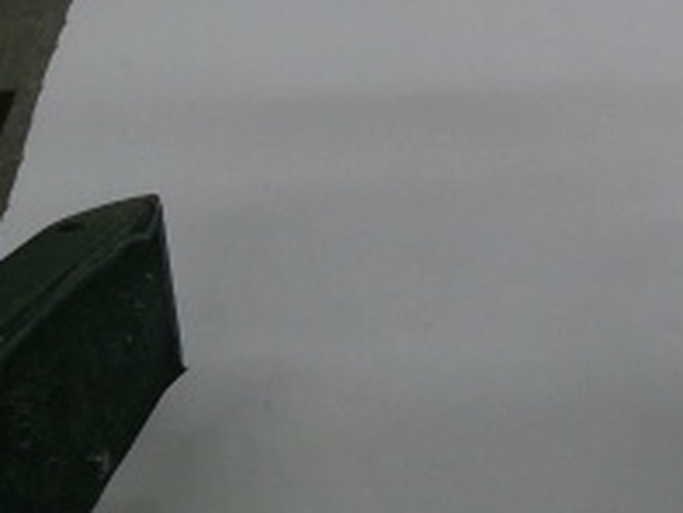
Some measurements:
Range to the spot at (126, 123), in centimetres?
Approx. 18.1 cm.
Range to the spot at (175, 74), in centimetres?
Approx. 18.7 cm.
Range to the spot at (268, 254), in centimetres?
Approx. 15.9 cm.
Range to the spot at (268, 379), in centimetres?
Approx. 14.5 cm.
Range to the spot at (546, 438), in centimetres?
Approx. 13.2 cm.
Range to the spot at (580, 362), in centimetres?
Approx. 13.8 cm.
